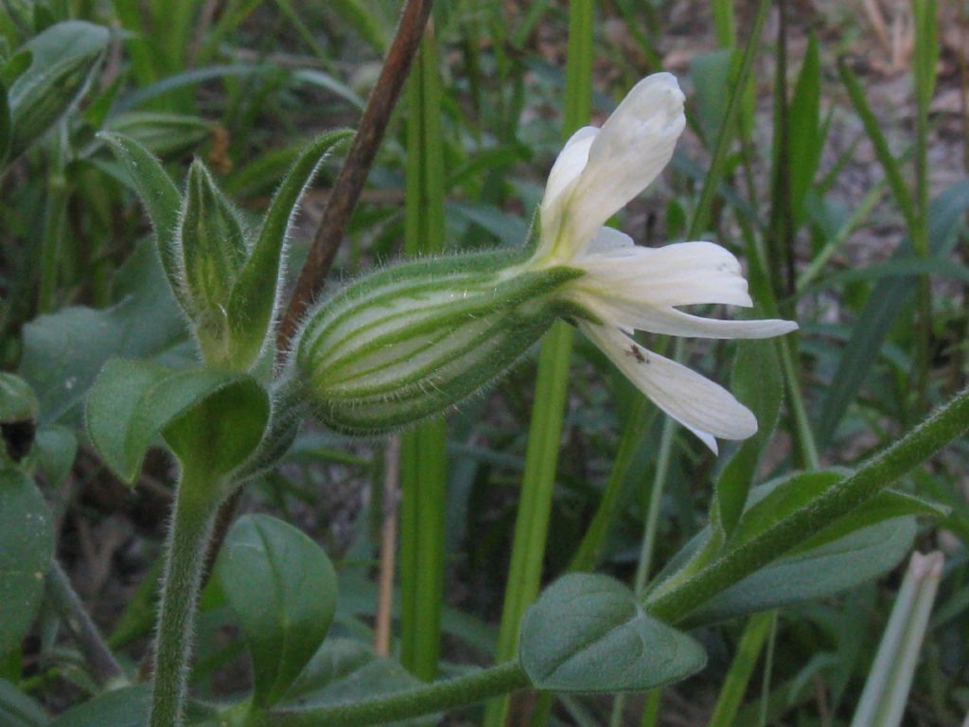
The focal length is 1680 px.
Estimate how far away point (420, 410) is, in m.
0.122
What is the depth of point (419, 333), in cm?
12.1
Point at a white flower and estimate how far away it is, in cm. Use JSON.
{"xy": [644, 271], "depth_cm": 11.5}
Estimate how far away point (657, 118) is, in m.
0.112
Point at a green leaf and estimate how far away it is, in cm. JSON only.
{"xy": [813, 558], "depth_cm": 13.8}
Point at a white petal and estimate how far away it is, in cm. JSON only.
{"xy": [678, 320], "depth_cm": 11.5}
